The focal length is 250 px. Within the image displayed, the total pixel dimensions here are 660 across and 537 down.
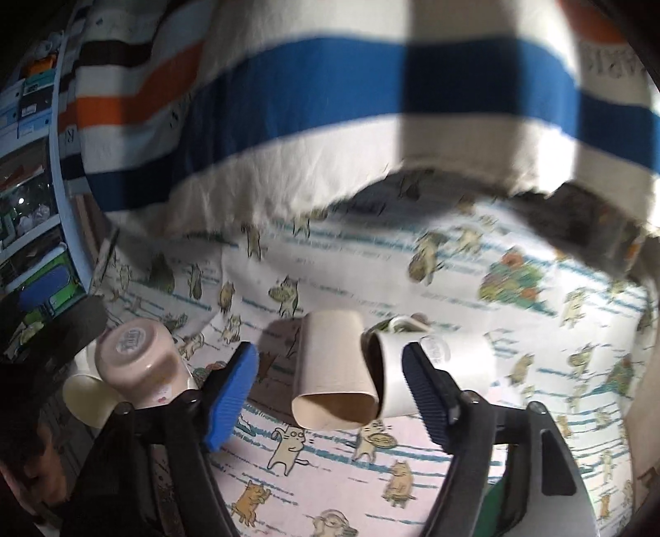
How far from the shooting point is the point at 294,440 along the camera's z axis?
19.9 cm

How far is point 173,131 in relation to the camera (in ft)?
0.705

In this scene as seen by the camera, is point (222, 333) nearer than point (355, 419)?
No

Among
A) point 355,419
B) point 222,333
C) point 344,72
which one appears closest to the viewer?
point 344,72

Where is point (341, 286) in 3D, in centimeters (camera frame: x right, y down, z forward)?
(1.2, 0.9, 27.8)

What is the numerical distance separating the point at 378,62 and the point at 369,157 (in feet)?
0.234

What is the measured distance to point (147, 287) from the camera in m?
0.375

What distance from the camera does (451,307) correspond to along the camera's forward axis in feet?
0.801

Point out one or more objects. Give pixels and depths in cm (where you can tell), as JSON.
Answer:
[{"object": "white mug", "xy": [437, 363]}, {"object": "cream cup", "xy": [84, 395]}, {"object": "beige cup", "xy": [336, 368], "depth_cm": 19.3}, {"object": "cloth", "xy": [411, 264], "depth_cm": 24.3}]

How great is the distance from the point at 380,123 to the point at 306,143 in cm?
5.8

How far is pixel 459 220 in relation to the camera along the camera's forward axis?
237 millimetres

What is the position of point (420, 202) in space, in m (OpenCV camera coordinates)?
(0.104, -0.087, 0.270)

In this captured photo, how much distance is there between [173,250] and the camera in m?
0.342

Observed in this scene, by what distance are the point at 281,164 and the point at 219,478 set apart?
253 millimetres

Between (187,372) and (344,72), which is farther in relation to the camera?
(187,372)

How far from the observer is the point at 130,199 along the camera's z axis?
256 mm

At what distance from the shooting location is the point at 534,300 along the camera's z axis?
0.205 m

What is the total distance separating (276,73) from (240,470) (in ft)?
0.964
